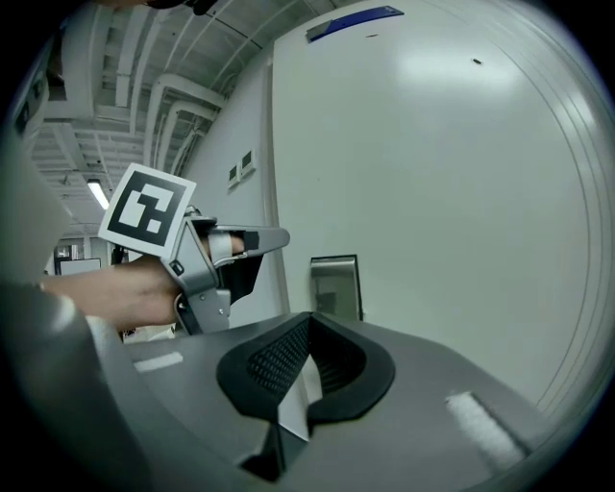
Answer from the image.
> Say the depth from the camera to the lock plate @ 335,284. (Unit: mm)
In camera coordinates, the lock plate @ 335,284 has a depth of 199 millimeters.
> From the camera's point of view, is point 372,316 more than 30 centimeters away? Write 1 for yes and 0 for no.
0
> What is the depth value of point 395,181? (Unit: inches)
The depth of point 395,181 is 6.2 inches.
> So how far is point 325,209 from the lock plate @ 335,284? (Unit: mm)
Measured in 3D, the distance from point 325,209 to the lock plate @ 335,284 is 109 millimeters.
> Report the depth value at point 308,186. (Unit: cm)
Along the camera's viewing axis, point 308,186 is 21.9 centimeters out.
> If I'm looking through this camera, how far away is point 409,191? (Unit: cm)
In this image, the depth of point 409,191 is roughly 15.0 centimeters.
